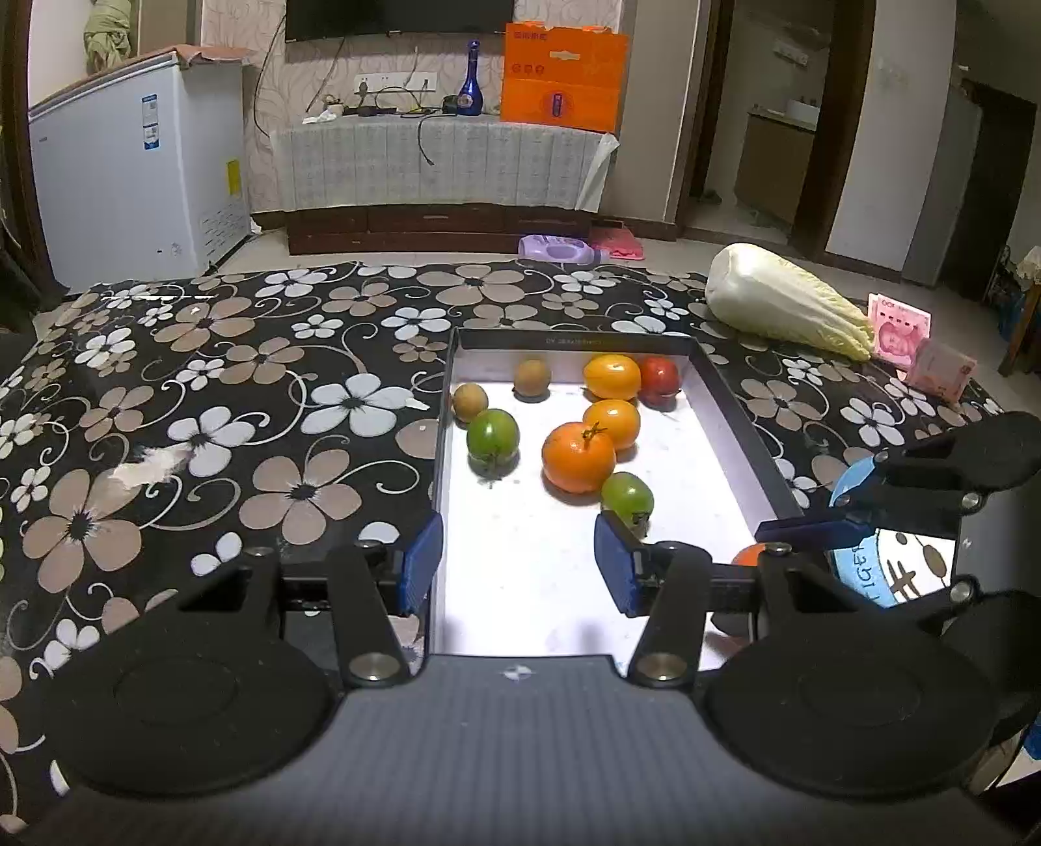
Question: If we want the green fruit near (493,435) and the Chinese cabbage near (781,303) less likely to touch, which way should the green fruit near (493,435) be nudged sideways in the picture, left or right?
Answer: left

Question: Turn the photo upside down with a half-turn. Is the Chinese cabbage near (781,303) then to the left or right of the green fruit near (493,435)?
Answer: left

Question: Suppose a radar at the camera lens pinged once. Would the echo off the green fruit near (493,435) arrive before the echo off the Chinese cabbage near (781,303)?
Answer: yes

